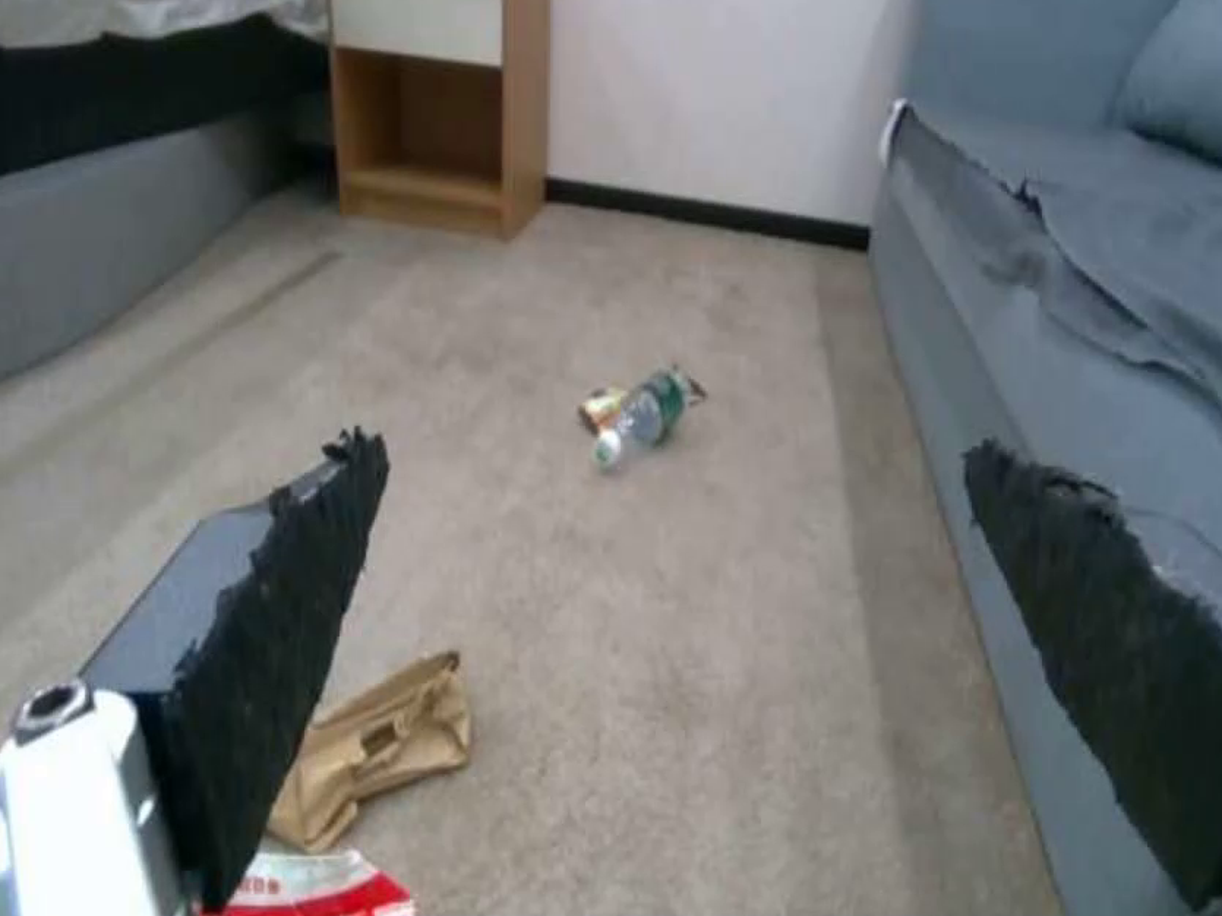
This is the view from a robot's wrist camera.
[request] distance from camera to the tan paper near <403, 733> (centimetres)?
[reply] 54.6 centimetres
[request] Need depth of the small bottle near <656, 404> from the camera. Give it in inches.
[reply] 37.1 inches
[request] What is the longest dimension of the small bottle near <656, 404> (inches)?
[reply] 6.6 inches
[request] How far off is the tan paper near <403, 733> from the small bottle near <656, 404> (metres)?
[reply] 0.497 metres
